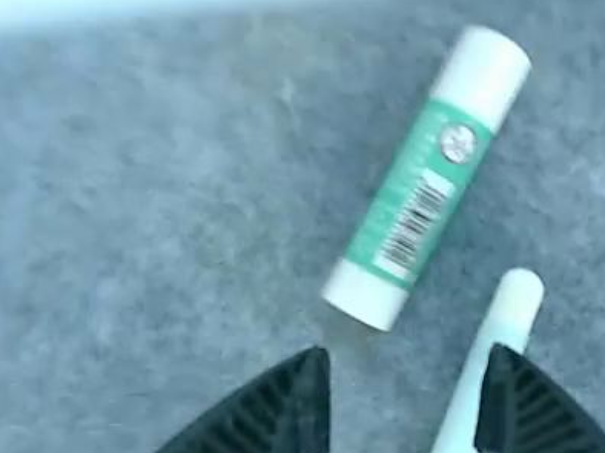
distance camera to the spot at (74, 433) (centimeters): 22.9
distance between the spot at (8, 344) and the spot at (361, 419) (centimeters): 12.9
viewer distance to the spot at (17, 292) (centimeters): 25.1
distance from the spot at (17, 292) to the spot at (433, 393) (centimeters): 15.0
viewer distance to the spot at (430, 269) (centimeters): 19.1
